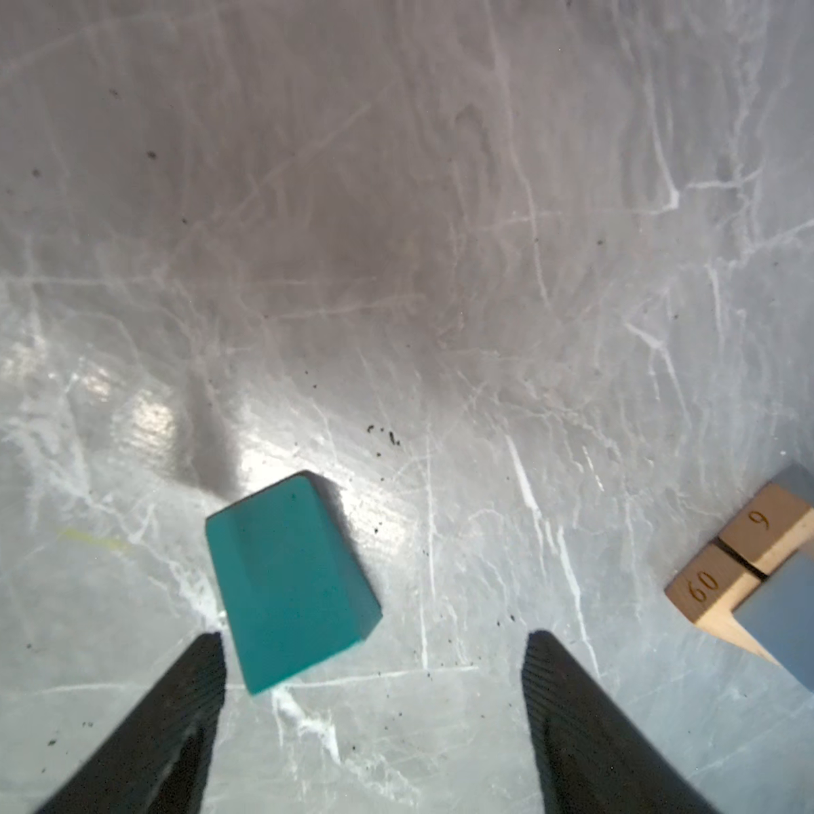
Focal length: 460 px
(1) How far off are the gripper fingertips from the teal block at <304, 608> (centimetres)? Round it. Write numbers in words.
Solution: Two centimetres.
